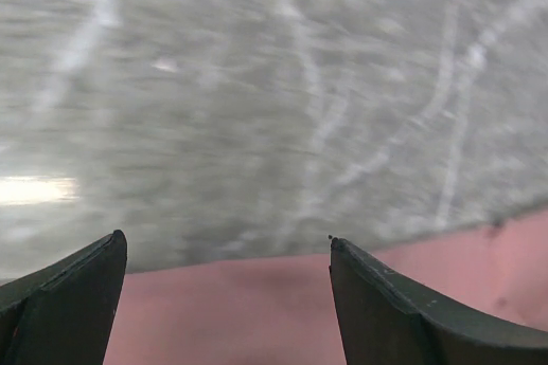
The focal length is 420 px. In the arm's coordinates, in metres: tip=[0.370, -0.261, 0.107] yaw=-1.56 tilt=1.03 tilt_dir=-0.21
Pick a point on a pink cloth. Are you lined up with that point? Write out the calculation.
Pink cloth: at (225, 357)
Going straight down, the gripper lands at: (180, 244)
Offset right in the picture ≈ 0.027 m
Offset up in the picture ≈ -0.064 m
Picture right, in the arm's axes = (cos(yaw), sin(yaw)) = (cos(-1.56), sin(-1.56)) = (0.011, -1.000)
Picture up, in the arm's axes = (-sin(yaw), cos(yaw)) = (1.000, 0.011)
Move = offset right * picture right + offset up * picture up = 0.027 * (0.011, -1.000) + (-0.064) * (1.000, 0.011) = (-0.064, -0.028) m
Goal = tip + move = (0.370, -0.261) + (-0.064, -0.028) = (0.306, -0.289) m
Distance to move = sqrt((-0.064)^2 + (-0.028)^2) = 0.070 m
Lined up (within 0.02 m)? 0.070 >= 0.02, so no
